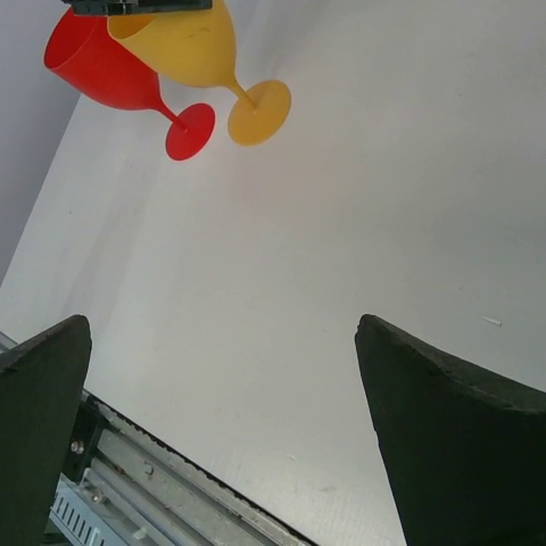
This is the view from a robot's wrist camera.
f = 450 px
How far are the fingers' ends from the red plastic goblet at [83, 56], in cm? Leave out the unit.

32.8

